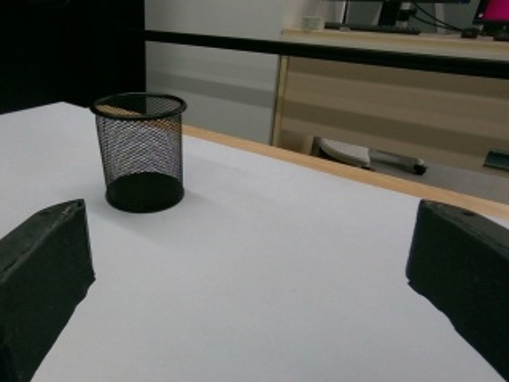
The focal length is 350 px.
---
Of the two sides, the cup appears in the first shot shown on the left.
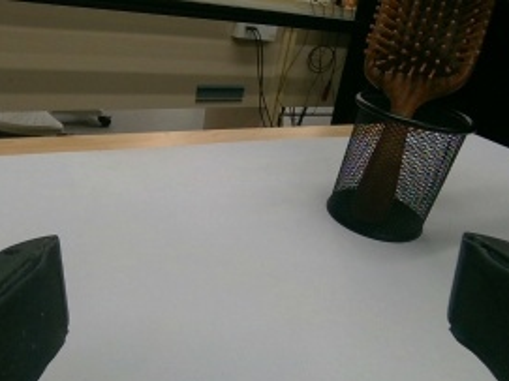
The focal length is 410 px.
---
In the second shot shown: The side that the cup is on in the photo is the right.
